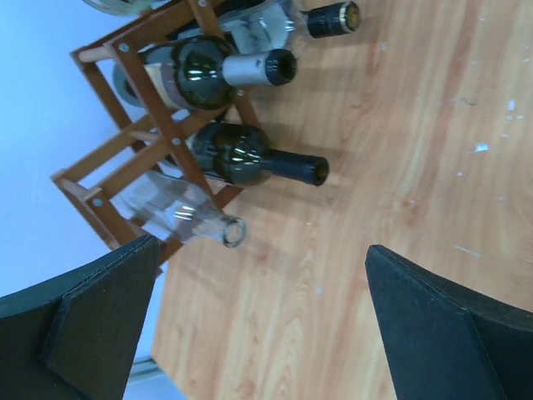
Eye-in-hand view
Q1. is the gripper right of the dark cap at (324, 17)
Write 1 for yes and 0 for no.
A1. 0

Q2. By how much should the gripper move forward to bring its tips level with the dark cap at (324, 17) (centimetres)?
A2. 28.2 cm

